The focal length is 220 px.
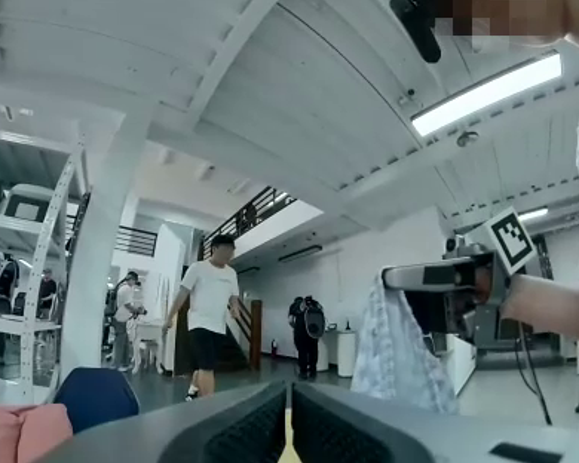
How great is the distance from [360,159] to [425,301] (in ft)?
8.312

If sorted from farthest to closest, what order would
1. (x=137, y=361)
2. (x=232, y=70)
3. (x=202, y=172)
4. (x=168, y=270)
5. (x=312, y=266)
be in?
1. (x=202, y=172)
2. (x=312, y=266)
3. (x=168, y=270)
4. (x=137, y=361)
5. (x=232, y=70)

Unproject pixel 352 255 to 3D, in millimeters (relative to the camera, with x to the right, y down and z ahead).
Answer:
(1157, 430, 4001)

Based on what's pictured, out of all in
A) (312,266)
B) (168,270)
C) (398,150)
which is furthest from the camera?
(312,266)

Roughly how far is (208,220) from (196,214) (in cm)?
42.0

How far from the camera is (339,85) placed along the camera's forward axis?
5.668 ft

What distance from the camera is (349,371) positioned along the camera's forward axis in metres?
3.015

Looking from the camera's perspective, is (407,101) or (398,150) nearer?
(407,101)

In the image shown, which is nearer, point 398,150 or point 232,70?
point 232,70

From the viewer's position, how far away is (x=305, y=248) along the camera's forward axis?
4496 millimetres

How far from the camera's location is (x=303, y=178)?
8.903 ft

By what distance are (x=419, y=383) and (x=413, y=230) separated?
3.608 m

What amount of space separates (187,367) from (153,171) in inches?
224.34

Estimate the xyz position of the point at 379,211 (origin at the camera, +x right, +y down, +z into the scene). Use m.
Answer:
(1.417, -0.345, 3.459)

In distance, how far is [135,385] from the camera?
202.2cm

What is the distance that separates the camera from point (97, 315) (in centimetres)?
101.8

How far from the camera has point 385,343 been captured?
0.697 ft

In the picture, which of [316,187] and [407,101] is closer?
[407,101]

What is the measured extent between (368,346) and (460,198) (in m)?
3.817

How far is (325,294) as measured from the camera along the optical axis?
4.143m

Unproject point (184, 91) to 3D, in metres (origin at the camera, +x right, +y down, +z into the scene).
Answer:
(-0.871, -1.232, 1.725)

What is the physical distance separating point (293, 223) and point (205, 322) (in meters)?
2.345

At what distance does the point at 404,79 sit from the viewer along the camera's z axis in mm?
1591
